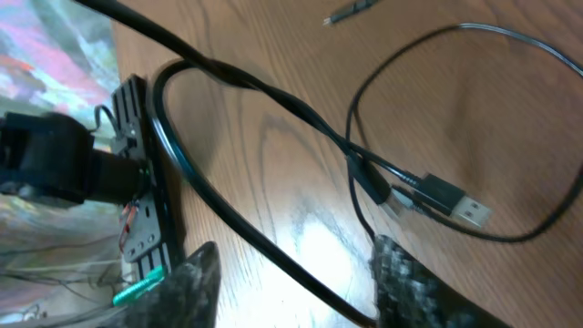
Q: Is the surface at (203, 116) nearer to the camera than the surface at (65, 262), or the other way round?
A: the surface at (203, 116)
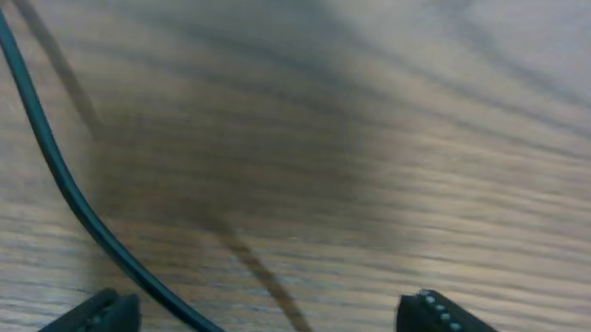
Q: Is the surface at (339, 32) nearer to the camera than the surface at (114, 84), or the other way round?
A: the surface at (114, 84)
